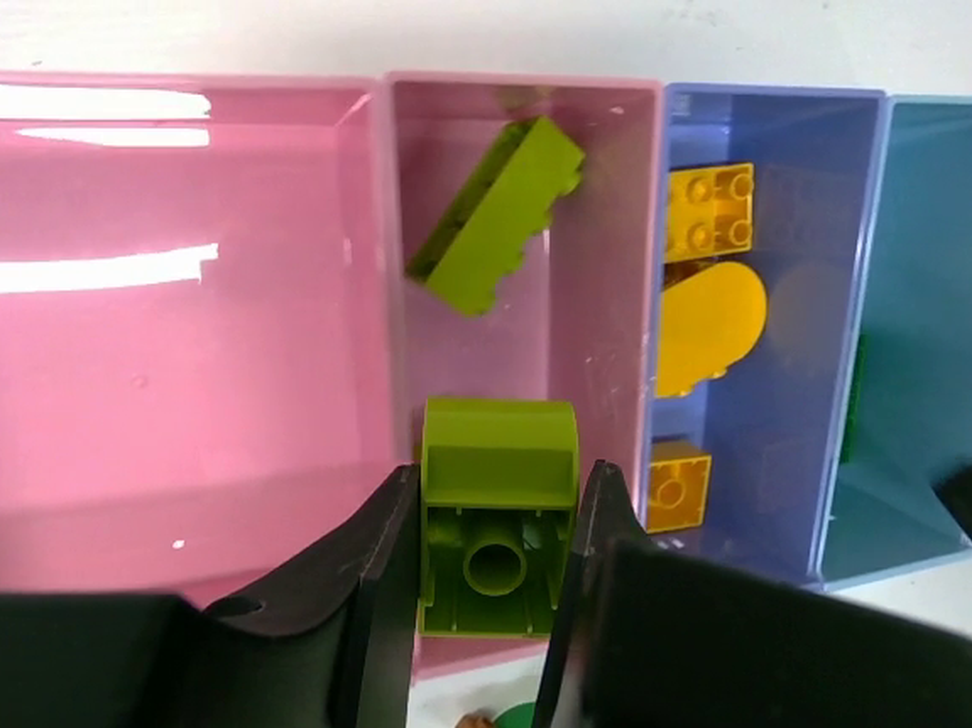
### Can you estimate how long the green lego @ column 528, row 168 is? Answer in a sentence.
That's around 6.1 cm.

